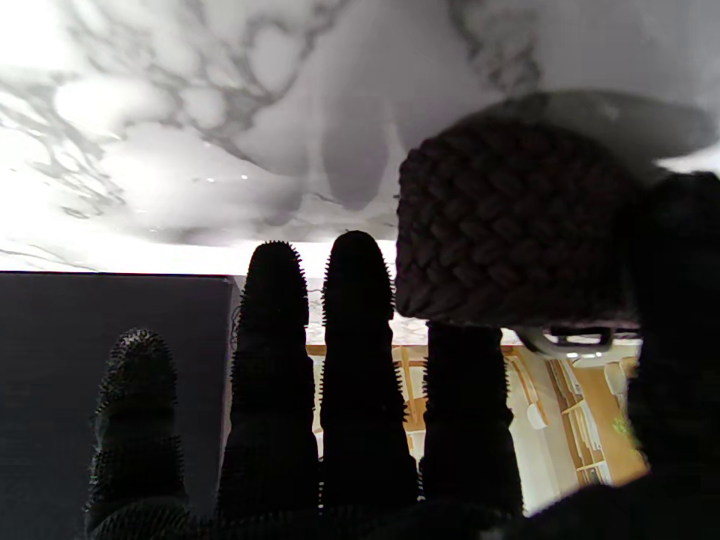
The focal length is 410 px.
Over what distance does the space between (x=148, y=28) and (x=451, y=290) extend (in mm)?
63

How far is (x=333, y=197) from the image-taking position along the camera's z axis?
109 mm

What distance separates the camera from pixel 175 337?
17.3 cm

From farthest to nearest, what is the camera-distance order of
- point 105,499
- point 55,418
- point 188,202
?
point 55,418
point 188,202
point 105,499

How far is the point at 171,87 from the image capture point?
0.223ft

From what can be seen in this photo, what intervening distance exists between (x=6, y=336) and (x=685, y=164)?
0.234 m

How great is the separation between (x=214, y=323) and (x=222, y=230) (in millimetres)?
62

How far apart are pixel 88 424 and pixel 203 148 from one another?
0.445 feet

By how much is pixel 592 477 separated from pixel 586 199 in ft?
3.243

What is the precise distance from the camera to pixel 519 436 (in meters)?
0.799

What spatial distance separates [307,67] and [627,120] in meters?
0.062

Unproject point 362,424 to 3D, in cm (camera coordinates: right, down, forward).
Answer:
(0.1, 3.7, 9.9)

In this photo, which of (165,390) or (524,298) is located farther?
(165,390)

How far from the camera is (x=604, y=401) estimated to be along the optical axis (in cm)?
95.7

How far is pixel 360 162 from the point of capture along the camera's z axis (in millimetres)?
93

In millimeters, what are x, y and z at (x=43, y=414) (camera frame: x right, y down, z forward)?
(-124, 57, 157)

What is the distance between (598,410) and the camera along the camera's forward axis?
935 millimetres

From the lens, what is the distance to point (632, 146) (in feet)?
0.287

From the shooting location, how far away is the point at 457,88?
7.0 centimetres

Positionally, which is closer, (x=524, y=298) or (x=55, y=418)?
(x=524, y=298)

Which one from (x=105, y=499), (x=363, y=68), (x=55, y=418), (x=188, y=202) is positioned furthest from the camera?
(x=55, y=418)

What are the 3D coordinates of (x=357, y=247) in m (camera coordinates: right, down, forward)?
(-0.001, -0.006, 0.109)

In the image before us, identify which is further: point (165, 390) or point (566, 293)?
point (165, 390)
